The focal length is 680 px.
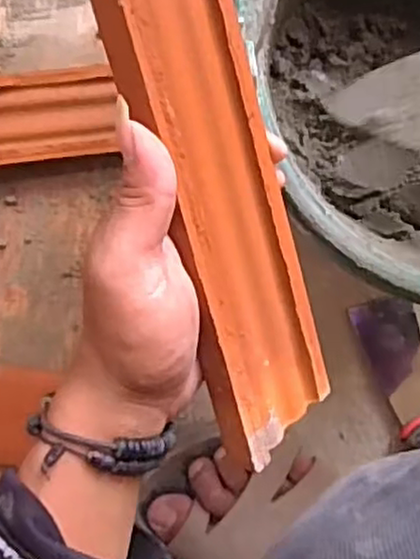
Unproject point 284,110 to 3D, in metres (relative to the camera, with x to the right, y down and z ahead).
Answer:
(0.051, -0.115, 0.449)

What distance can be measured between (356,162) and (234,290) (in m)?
0.203

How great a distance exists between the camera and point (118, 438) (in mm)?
271

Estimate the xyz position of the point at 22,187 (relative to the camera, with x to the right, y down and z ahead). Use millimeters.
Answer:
(-132, -66, 482)

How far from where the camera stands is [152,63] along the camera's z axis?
0.813 ft

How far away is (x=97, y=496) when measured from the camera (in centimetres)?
27.2

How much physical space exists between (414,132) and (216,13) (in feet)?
0.518

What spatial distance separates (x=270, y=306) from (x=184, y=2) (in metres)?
0.141

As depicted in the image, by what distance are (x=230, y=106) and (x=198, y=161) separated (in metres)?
0.031

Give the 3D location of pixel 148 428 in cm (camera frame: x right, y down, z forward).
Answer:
(-2.3, 5.6, 28.1)

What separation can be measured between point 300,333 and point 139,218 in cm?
11.8

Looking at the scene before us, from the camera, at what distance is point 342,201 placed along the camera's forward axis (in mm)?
445

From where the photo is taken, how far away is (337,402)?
20.12 inches

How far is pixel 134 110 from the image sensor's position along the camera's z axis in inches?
9.90

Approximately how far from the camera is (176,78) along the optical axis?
0.863ft

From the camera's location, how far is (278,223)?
311 mm

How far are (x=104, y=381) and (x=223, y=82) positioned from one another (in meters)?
0.129

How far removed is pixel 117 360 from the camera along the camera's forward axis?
260mm
